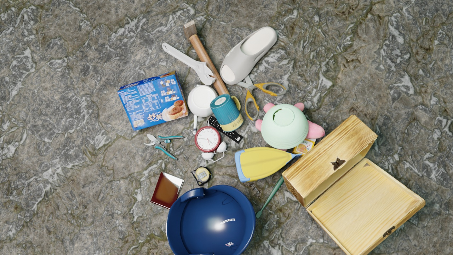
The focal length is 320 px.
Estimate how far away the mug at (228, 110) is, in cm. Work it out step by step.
Opposite edges: (218, 95), (236, 129)
Physical span ~ 13.2 cm
Span in the image = sqrt((236 - 218)**2 + (129 - 95)**2) = 38 px
Distance from the camera = focal length * physical span / span in the image = 320 * 13.2 / 38 = 111.2 cm
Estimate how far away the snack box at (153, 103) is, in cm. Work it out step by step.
Opposite edges: (124, 109), (183, 92)
Physical span ~ 21.5 cm
Span in the image = sqrt((183 - 124)**2 + (109 - 92)**2) = 61 px
Distance from the camera = focal length * physical span / span in the image = 320 * 21.5 / 61 = 112.8 cm
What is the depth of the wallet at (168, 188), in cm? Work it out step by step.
Opposite edges: (173, 175), (161, 206)
Physical span ~ 11.8 cm
Span in the image = sqrt((173 - 161)**2 + (206 - 175)**2) = 33 px
Distance from the camera = focal length * physical span / span in the image = 320 * 11.8 / 33 = 114.4 cm
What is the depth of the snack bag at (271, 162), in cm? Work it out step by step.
Opposite edges: (236, 167), (300, 154)
Physical span ~ 21.5 cm
Span in the image = sqrt((300 - 236)**2 + (167 - 154)**2) = 65 px
Distance from the camera = focal length * physical span / span in the image = 320 * 21.5 / 65 = 105.8 cm
